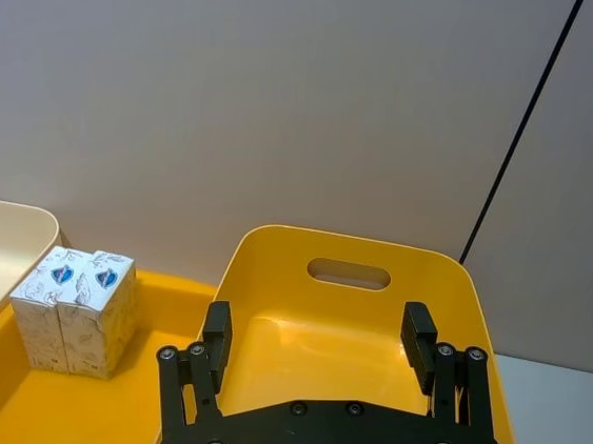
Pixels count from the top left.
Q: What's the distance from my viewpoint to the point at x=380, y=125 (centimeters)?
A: 31.3 cm.
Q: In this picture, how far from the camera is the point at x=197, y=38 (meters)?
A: 0.298 m.
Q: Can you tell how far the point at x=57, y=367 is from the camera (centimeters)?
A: 35.5 cm.
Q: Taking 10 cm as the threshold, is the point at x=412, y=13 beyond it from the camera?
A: Yes.
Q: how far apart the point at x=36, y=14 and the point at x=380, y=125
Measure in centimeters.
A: 27.0 cm.
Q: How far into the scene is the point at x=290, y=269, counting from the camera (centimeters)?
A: 40.4 cm.
